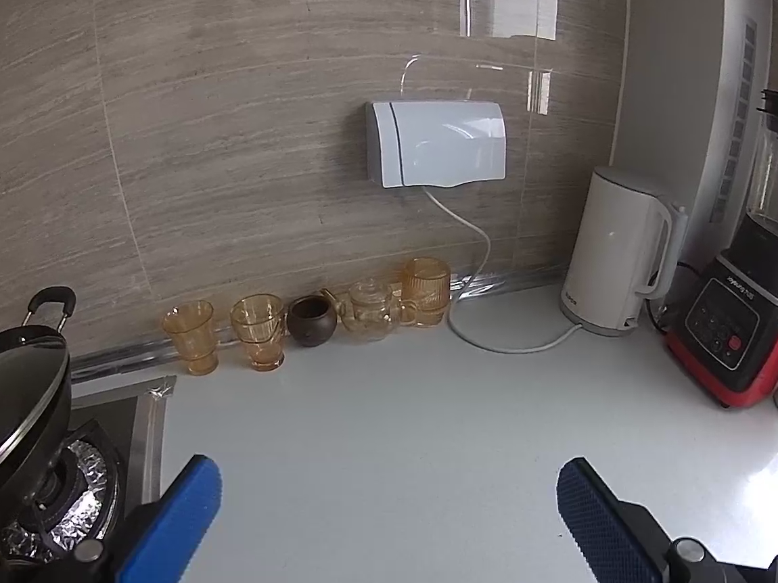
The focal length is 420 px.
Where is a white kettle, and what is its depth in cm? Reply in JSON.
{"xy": [630, 235], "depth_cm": 51.8}
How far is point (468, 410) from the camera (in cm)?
50.9
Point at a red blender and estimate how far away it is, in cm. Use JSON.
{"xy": [735, 333], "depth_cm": 45.2}
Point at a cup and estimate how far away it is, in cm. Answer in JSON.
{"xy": [258, 318], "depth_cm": 53.0}
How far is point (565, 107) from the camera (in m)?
0.547
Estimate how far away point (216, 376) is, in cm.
55.8
